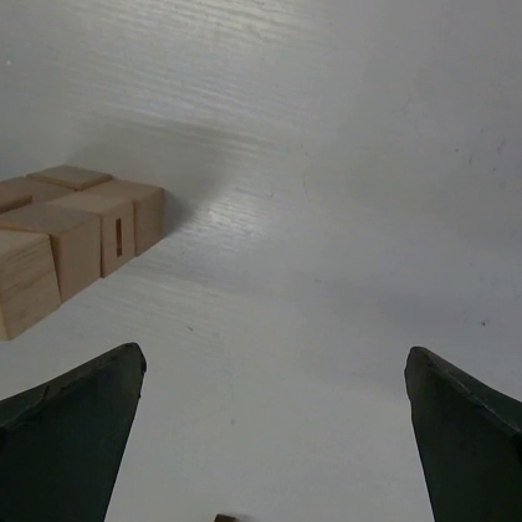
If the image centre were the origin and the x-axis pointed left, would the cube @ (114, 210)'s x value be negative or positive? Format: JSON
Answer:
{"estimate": "positive"}
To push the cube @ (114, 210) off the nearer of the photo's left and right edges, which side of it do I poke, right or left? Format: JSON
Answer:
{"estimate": "right"}
